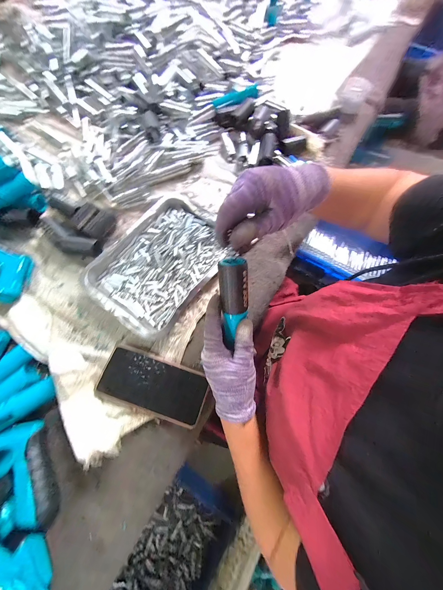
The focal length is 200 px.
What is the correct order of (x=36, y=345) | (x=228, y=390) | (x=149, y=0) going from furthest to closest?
1. (x=149, y=0)
2. (x=36, y=345)
3. (x=228, y=390)

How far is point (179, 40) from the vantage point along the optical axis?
19.30 inches

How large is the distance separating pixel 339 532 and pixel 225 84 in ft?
2.577

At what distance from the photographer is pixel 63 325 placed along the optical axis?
34.6 centimetres

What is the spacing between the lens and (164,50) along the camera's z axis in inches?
18.51

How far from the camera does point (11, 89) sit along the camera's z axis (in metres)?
0.505

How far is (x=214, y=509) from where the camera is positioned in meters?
0.608

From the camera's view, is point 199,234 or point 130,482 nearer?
point 130,482

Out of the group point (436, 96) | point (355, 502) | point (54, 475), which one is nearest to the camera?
point (355, 502)

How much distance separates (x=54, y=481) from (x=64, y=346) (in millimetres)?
173

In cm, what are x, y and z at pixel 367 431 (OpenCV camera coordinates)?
(11.5, 10.8, 15.9)

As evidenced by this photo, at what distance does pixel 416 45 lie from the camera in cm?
110.0

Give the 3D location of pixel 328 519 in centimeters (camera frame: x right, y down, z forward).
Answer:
(8.5, 17.8, 15.9)

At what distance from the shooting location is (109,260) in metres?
0.356

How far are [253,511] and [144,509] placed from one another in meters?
0.152

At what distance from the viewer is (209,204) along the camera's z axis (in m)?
0.435

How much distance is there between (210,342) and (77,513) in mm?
290

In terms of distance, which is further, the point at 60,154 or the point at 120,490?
the point at 60,154

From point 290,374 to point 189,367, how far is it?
0.159 metres

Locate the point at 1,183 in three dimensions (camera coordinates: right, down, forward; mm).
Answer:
(-397, -201, 362)

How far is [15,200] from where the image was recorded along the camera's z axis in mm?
374

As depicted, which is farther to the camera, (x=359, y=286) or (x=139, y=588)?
(x=139, y=588)

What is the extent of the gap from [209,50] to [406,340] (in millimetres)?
752
